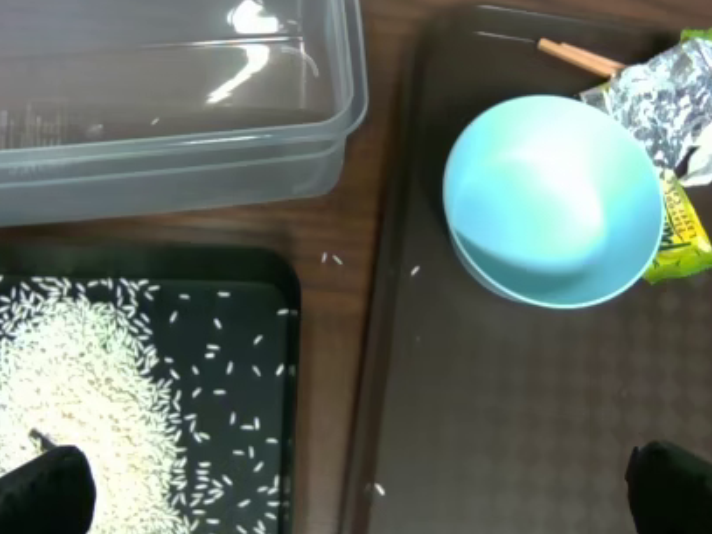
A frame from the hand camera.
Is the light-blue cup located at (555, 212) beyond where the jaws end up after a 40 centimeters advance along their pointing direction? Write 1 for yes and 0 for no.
0
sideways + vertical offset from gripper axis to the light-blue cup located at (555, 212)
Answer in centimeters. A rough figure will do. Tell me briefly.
The gripper should go 12 centimeters right and 5 centimeters down.
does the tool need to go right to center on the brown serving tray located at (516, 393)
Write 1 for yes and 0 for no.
1
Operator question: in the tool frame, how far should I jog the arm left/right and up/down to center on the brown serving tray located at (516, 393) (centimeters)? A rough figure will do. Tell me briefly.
Move 9 centimeters right and 13 centimeters down.
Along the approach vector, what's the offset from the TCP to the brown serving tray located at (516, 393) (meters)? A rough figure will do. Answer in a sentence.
The along-axis distance from the fingertips to the brown serving tray located at (516, 393) works out to 0.19 meters.
